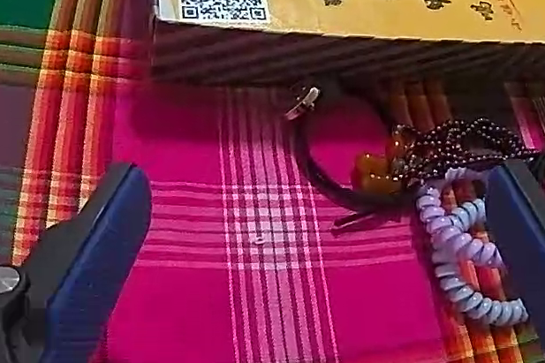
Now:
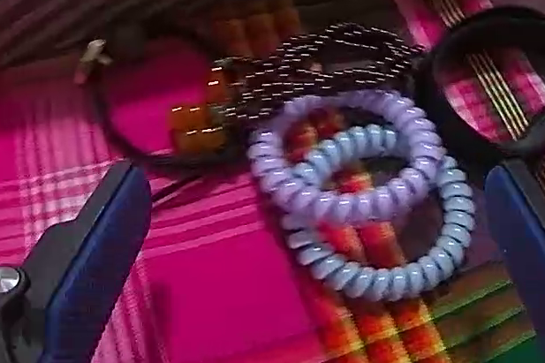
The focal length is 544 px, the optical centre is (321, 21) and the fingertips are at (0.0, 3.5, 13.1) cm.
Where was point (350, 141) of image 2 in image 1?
[484, 207]
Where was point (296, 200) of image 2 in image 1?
[455, 241]
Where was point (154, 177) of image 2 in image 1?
[334, 205]
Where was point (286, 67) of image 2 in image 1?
[447, 143]
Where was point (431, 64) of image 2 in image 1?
[542, 164]
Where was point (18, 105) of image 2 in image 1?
[222, 120]
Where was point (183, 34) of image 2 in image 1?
[366, 97]
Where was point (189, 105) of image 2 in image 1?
[375, 156]
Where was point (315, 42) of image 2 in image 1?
[465, 129]
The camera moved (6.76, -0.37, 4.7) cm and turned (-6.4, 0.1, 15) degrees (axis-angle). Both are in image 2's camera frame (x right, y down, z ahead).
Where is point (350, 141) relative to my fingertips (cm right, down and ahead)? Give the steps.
Match in image 1: (484, 207)
Lens distortion: too large to triangulate
Depth ≈ 15.4 cm
Right of the camera = (x − centre x) × depth ÷ focal length = (350 − 321) × 15.4 ÷ 544 = 0.8 cm
Down from the camera = (y − centre y) × depth ÷ focal length = (141 − 21) × 15.4 ÷ 544 = 3.4 cm
Offset = (right, down, depth) − fingertips = (0.8, 3.4, 15.4) − (0.0, 3.5, 13.1) = (0.8, -0.1, 2.3) cm
If I closed now, would that point be between the fingertips? no
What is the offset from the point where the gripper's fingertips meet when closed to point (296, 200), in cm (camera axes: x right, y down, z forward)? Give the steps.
Match in image 1: (455, 241)
Lens distortion: too large to triangulate
Depth ≈ 13.2 cm
Right of the camera ≈ -0.6 cm
Down from the camera ≈ 4.5 cm
Offset = (right, down, depth) − fingertips = (-0.6, 4.5, 13.2) − (0.0, 3.5, 13.1) = (-0.6, 1.0, 0.1) cm
If I closed now, would that point be between the fingertips? maybe
